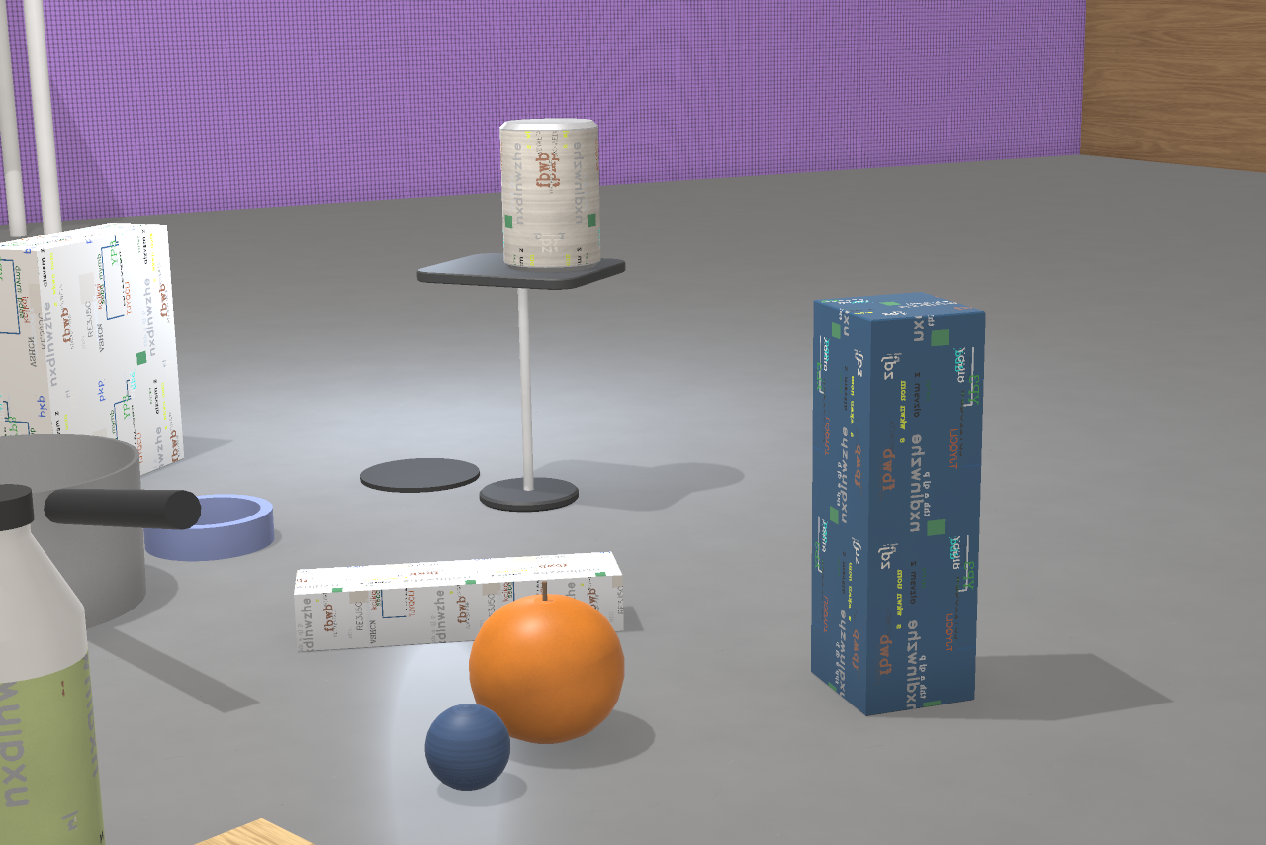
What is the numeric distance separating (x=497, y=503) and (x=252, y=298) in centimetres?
115.3

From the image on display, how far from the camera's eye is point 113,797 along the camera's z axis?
2.964 ft

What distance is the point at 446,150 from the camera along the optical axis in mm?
3724

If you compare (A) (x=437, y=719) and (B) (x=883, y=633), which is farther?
(B) (x=883, y=633)

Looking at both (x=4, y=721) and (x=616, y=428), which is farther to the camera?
(x=616, y=428)

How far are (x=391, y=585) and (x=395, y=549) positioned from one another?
20.4 cm

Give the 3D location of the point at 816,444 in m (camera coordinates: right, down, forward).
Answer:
(0.103, 0.013, 1.019)

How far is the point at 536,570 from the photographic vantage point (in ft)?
3.71

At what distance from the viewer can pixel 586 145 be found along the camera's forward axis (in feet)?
4.41

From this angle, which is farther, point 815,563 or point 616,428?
point 616,428

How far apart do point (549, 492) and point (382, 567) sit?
11.84 inches

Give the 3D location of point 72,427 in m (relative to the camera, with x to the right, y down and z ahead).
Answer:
(-0.445, 0.004, 1.438)

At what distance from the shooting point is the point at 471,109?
3731mm

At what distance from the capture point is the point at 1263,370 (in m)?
1.88

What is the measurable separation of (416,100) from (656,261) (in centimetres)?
112.6

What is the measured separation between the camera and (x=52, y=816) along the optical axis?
30.60 inches

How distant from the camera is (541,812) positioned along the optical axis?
0.88 meters
